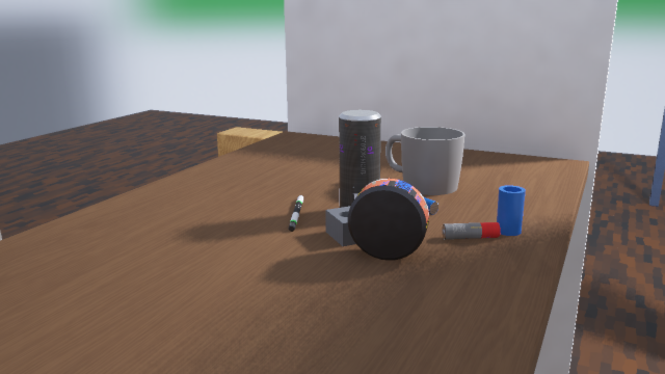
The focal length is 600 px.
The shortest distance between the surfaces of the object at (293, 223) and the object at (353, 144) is 5cm.
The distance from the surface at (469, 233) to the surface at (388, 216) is 12cm.
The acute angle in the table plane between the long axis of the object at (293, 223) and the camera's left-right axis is 87 degrees.
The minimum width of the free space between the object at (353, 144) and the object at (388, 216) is 8cm.
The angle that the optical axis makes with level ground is 18 degrees.
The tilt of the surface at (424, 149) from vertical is 2 degrees.
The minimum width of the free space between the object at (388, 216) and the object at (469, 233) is 5cm.
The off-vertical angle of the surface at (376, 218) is 0 degrees.
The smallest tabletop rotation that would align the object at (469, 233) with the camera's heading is 86 degrees.
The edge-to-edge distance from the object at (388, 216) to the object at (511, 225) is 11cm.
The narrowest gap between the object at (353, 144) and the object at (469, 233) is 10cm.
